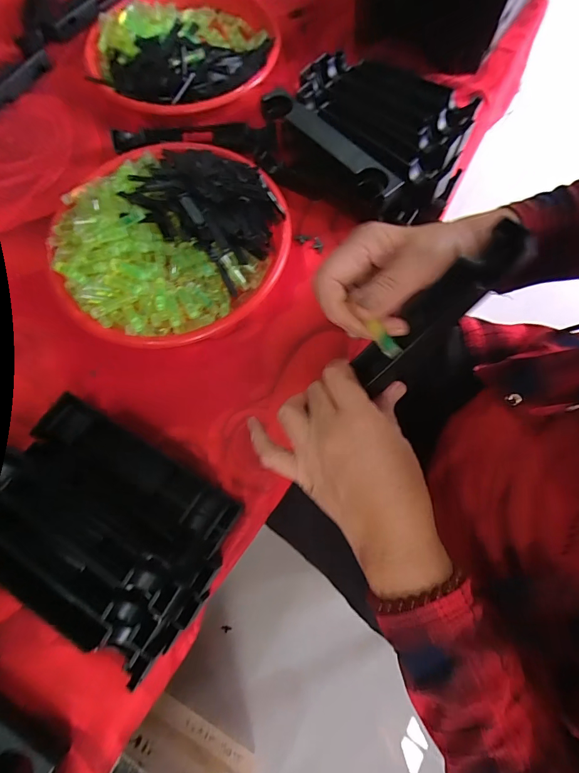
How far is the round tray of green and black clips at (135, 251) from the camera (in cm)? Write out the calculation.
Endpoints: (48, 247), (290, 247)
True size ≈ 25.5 cm
Size in the image = 290 − 48 = 242 px
Focal length ≈ 380 px
Depth = focal length × true size / size in the image = 380 × 25.5 / 242 = 40.0 cm
